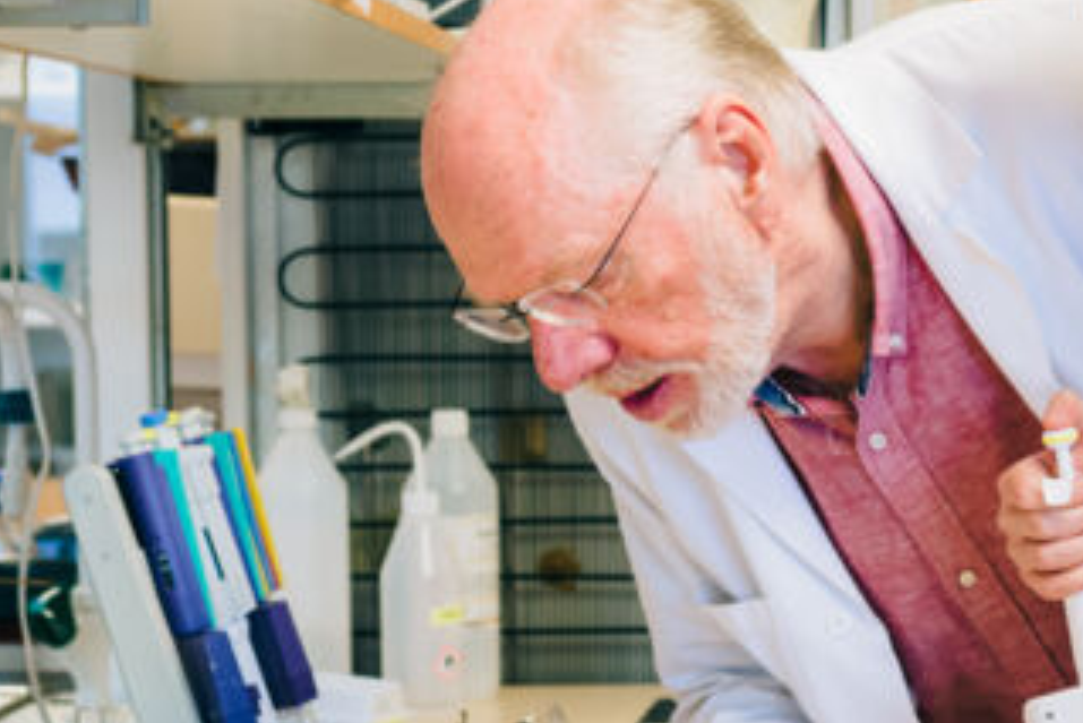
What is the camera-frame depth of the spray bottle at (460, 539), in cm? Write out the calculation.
Opposite edges: (448, 408), (495, 696)
Physical size across the view ≈ 31.9 cm
Size in the image = √((495 − 448)² + (696 − 408)²) = 292 px
Focal length ≈ 2170 px
Depth = focal length × physical size / size in the image = 2170 × 31.9 / 292 = 237.1 cm
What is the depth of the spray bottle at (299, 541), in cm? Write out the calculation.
Opposite edges: (277, 374), (351, 671)
Physical size across the view ≈ 33.6 cm
Size in the image = √((351 − 277)² + (671 − 374)²) = 306 px
Depth = focal length × physical size / size in the image = 2170 × 33.6 / 306 = 238.3 cm
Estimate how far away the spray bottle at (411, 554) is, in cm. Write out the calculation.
Opposite edges: (378, 424), (438, 710)
Physical size across the view ≈ 31.5 cm
Size in the image = √((438 − 378)² + (710 − 424)²) = 292 px
Depth = focal length × physical size / size in the image = 2170 × 31.5 / 292 = 234.1 cm
